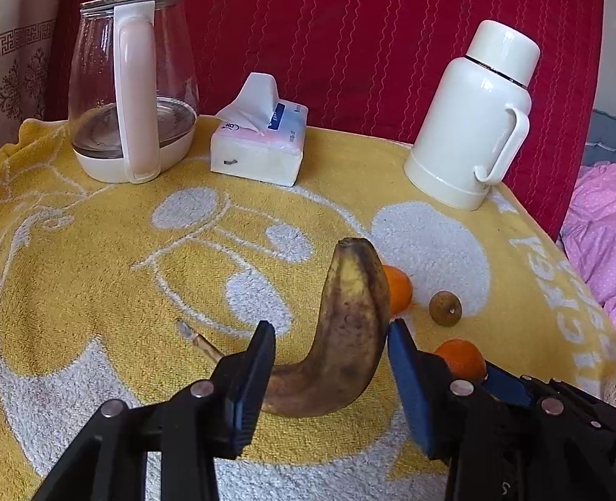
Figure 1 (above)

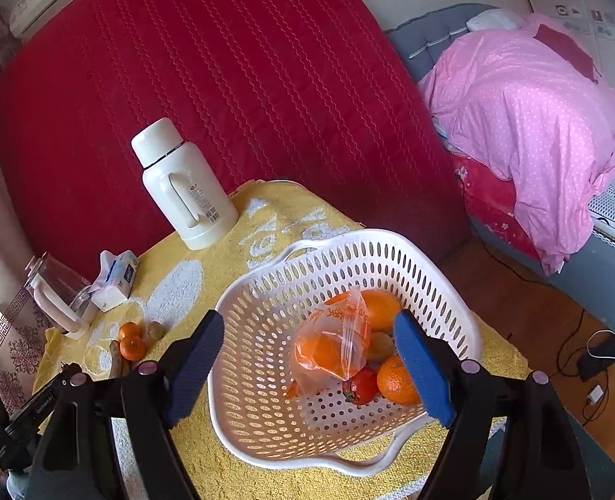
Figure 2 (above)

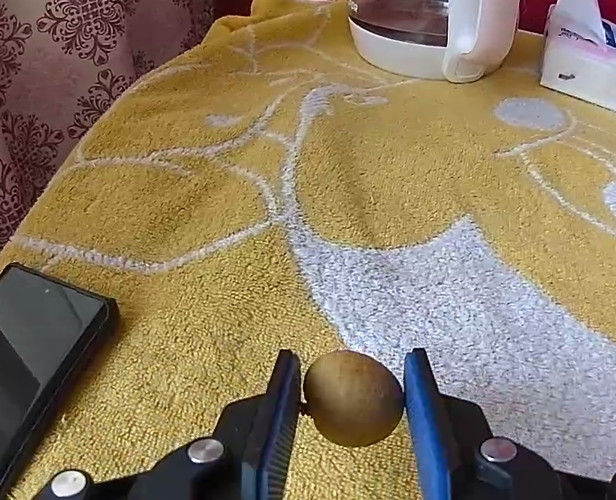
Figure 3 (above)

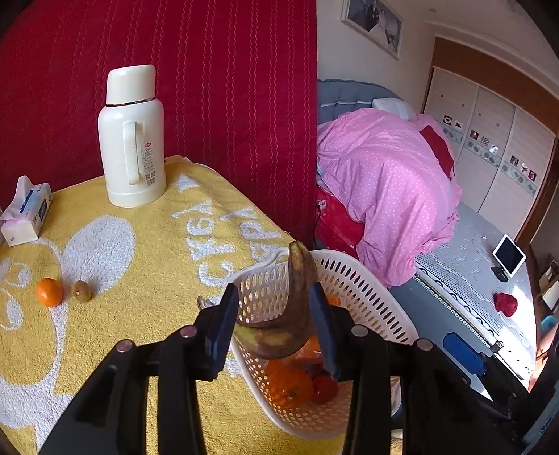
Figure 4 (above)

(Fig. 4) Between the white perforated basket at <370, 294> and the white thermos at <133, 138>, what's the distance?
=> 0.366 meters
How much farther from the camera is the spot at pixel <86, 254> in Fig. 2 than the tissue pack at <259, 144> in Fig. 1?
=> 0.480 meters
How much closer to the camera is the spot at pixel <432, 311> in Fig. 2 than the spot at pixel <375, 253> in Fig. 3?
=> 0.044 meters
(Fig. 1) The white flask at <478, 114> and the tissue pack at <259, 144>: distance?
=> 0.244 meters
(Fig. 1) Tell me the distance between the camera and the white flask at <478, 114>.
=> 0.296 meters
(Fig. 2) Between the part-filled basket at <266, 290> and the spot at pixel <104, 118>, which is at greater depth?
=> The spot at pixel <104, 118>
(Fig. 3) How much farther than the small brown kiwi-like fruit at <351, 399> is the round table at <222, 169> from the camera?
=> 0.142 meters
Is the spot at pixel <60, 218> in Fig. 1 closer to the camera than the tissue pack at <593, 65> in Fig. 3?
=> Yes
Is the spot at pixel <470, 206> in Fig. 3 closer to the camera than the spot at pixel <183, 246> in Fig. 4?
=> Yes
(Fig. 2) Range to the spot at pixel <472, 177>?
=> 0.936 meters
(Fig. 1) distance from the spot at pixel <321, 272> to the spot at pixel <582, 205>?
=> 1.372 meters
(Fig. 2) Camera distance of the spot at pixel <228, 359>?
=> 0.182 meters
